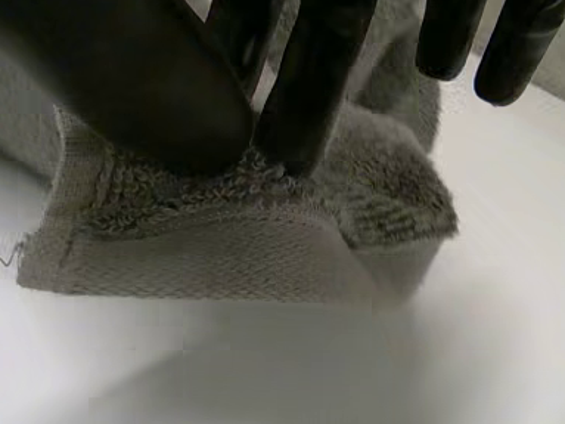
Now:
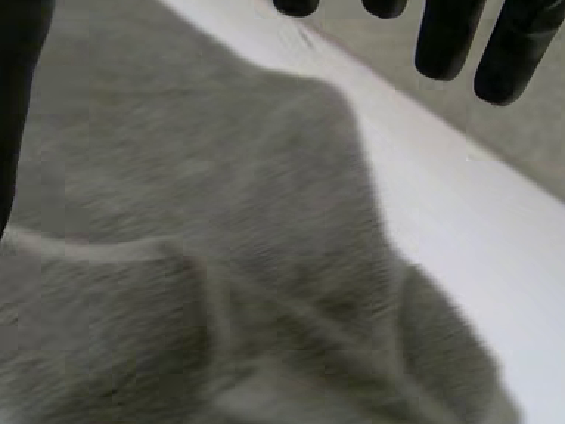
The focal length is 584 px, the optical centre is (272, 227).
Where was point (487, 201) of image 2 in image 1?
[519, 117]
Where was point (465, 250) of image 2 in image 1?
[501, 159]
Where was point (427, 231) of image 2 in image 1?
[462, 143]
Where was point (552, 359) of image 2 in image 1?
out of view
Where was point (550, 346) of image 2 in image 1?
out of view
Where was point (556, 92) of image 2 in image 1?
out of view
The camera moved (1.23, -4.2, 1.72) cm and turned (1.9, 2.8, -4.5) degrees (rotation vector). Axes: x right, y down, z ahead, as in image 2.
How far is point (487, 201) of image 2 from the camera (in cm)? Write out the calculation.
Match in image 1: (519, 117)
Lens distortion: small
Without the rotation = (519, 117) rotated by (-1.9, -2.8, 4.5) degrees = (492, 157)
Disparity in y = 157 - 201 = -44 px
Pixels from centre = 157 - 227 = -70 px
Depth = (focal length * move down - pixels from centre * move ahead) / disparity = (584 * (-4.2) - (-70) * 1.72) / (-44) = (-2452.8 - (-120.4)) / (-44) = -2332.4 / (-44) = 53.0 cm
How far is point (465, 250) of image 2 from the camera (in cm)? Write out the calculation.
Match in image 1: (501, 159)
Lens distortion: small
Without the rotation = (501, 159) rotated by (-1.9, -2.8, 4.5) degrees = (472, 196)
Disparity in y = 196 - 250 = -54 px
Pixels from centre = 196 - 227 = -31 px
Depth = (focal length * move down - pixels from centre * move ahead) / disparity = (584 * (-4.2) - (-31) * 1.72) / (-54) = (-2452.8 - (-53.32)) / (-54) = -2399.48 / (-54) = 44.4 cm
